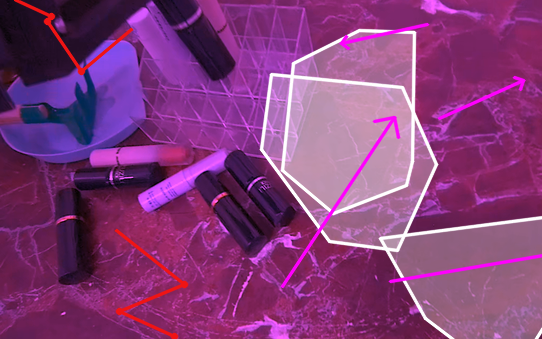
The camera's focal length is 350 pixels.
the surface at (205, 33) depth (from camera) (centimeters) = 22.2
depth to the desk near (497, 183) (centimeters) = 24.8
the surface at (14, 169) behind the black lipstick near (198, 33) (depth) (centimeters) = 18.7
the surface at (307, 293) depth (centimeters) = 25.6
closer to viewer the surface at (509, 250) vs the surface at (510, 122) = surface at (509, 250)
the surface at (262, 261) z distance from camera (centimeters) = 27.8
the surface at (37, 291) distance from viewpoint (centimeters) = 32.7
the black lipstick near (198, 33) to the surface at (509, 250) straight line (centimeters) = 24.6
